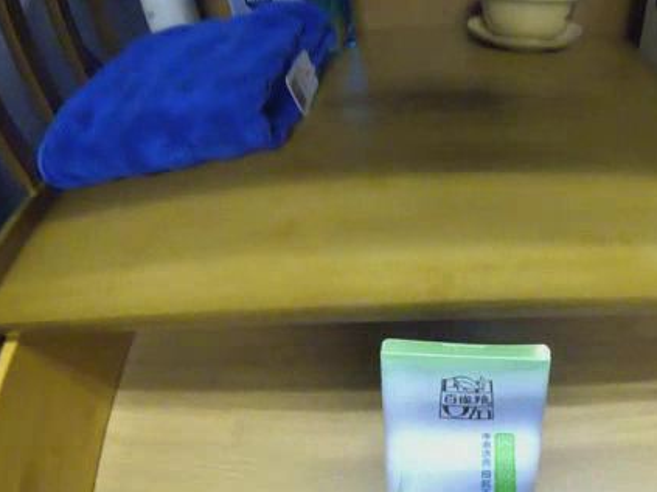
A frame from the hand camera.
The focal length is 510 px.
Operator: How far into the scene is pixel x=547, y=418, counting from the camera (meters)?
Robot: Roughly 0.252 meters
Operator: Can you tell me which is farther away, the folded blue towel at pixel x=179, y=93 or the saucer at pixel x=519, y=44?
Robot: The saucer
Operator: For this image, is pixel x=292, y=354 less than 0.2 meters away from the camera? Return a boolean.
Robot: False
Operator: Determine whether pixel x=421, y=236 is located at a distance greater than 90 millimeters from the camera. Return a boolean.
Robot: True
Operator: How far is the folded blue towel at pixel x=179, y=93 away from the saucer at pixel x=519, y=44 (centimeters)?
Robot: Roughly 25.0 centimeters
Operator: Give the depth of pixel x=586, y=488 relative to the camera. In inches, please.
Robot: Roughly 8.4 inches
